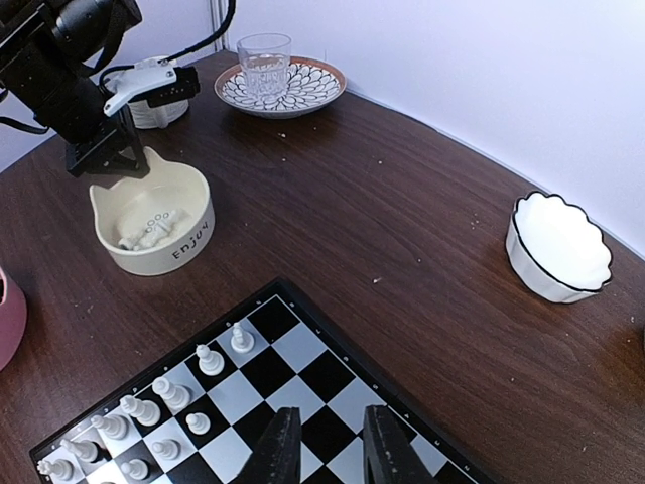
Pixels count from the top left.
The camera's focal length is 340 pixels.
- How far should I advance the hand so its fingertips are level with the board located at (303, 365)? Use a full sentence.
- Measured along the approach axis, the fingertips are short of the board located at (303, 365) by 12.5cm.
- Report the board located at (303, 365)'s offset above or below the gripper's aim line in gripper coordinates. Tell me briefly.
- It's 9.9cm down.
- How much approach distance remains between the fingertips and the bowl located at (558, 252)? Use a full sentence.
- The fingertips would come level with the bowl located at (558, 252) after a forward move of 24.6cm.
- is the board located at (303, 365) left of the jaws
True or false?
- true
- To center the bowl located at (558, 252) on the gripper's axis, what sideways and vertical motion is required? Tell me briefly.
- Move the gripper 27.2cm right and 6.5cm down.
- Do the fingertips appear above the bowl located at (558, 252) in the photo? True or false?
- False.
